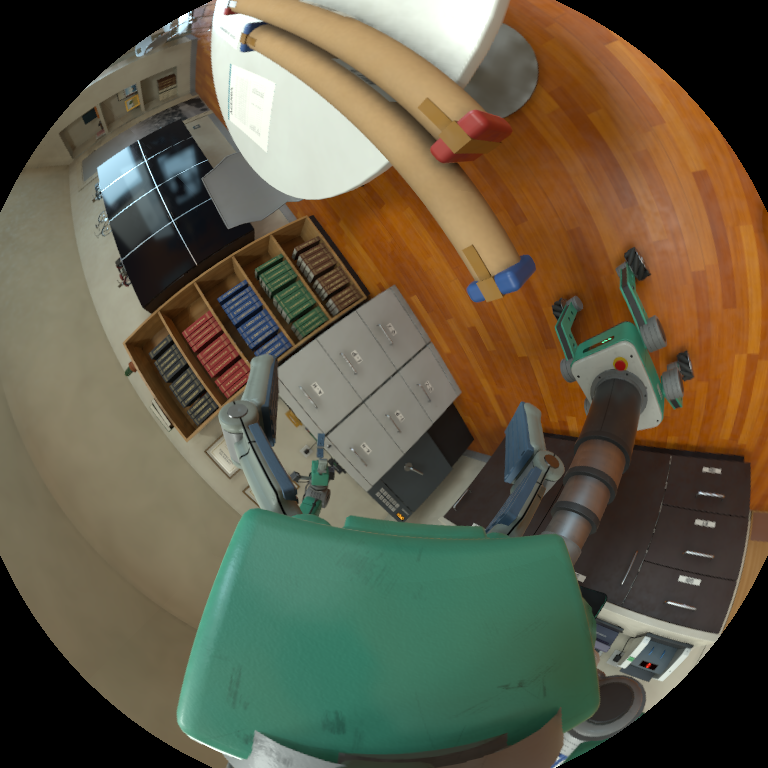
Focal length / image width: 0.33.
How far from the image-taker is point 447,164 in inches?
7.41

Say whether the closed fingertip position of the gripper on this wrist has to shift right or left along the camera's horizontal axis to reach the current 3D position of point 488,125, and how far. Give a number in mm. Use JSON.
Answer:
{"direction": "right", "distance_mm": 78}

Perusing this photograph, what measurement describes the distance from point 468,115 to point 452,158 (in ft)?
0.17

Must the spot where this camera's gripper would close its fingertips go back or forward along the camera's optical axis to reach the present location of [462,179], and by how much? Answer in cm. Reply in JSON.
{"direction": "forward", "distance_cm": 6.9}

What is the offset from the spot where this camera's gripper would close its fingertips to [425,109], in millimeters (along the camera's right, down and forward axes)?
(30, -261, 6)

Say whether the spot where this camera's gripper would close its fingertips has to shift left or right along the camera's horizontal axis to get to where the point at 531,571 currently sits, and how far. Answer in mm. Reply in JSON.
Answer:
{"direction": "right", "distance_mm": 20}

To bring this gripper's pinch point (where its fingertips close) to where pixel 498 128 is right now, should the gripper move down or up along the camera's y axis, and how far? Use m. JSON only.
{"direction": "up", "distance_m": 0.234}

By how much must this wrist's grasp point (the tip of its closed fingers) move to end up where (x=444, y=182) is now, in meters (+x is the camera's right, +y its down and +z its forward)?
(0.053, -0.214, 0.071)

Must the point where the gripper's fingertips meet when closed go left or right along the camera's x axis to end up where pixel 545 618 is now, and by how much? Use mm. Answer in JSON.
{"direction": "right", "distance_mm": 20}

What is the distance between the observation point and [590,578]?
530mm

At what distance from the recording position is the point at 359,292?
1874 millimetres

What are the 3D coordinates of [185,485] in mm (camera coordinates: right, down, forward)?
(-1524, 779, 1416)

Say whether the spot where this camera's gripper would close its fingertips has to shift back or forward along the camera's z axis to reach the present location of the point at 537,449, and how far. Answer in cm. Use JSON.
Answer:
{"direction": "back", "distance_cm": 3.7}

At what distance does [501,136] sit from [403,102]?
0.10 m

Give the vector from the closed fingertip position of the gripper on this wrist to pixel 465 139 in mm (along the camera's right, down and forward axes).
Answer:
(62, -218, 11)

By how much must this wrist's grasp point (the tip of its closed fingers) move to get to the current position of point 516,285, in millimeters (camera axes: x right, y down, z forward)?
(126, -107, 94)

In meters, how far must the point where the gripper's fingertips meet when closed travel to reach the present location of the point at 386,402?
1.49

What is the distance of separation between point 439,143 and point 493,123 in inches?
2.21

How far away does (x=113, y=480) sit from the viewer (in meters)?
0.90

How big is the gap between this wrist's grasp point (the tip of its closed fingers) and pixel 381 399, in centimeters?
146.8
